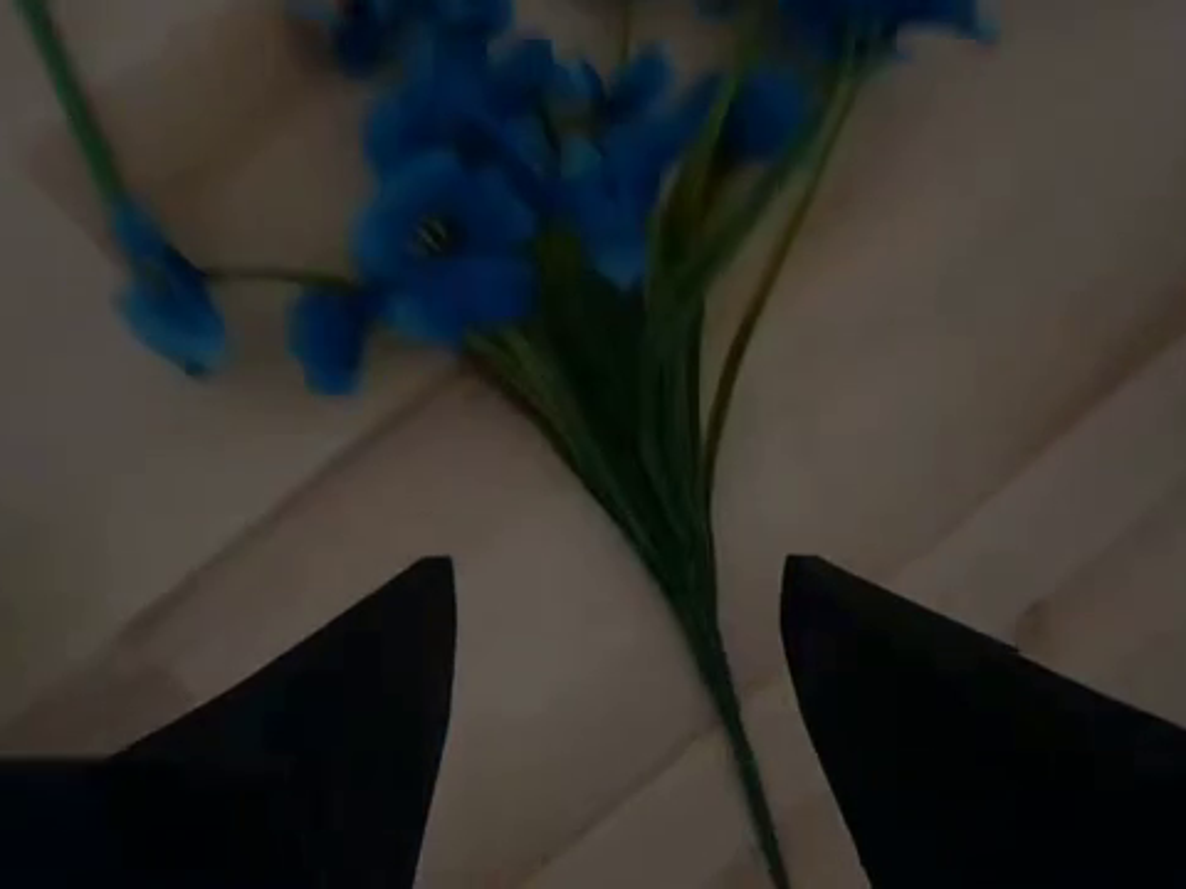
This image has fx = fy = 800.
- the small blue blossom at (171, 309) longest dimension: 40 millimeters
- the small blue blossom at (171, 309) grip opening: 19 millimeters
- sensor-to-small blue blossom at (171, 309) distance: 172 millimeters
